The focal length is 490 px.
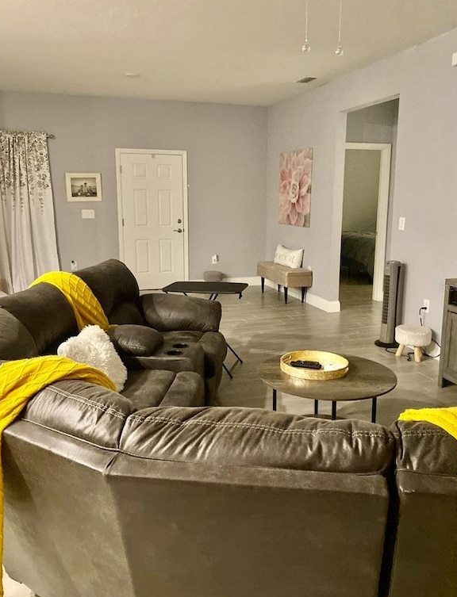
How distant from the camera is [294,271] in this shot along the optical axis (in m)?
6.54

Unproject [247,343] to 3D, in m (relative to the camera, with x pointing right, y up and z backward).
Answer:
(0.18, -0.44, -4.83)

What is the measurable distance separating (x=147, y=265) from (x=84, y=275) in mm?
4101

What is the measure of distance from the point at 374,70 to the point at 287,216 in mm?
2512

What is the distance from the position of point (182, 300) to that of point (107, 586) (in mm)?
2561

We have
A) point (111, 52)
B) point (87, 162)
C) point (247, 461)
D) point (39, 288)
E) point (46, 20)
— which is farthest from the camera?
point (87, 162)

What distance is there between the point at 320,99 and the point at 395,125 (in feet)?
3.38

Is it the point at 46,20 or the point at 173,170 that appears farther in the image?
the point at 173,170

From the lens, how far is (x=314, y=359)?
3.00 meters

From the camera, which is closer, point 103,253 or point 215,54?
point 215,54

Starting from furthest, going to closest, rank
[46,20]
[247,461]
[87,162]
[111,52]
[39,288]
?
[87,162] > [111,52] > [46,20] > [39,288] > [247,461]

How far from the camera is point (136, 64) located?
501 centimetres

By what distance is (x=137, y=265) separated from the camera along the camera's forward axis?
289 inches

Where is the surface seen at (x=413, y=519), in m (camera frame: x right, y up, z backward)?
(0.39, -0.47, -1.05)

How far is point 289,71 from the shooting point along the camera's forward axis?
17.4 feet

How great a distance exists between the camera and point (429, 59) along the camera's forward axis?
165 inches

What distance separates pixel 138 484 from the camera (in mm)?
1115

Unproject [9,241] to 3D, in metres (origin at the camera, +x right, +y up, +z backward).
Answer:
(-2.96, 0.78, -6.67)

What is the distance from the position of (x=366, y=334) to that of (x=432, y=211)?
4.88 feet

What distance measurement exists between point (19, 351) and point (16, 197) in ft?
17.1

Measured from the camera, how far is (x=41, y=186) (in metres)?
6.69

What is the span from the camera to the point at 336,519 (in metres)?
1.06

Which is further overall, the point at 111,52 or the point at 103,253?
the point at 103,253
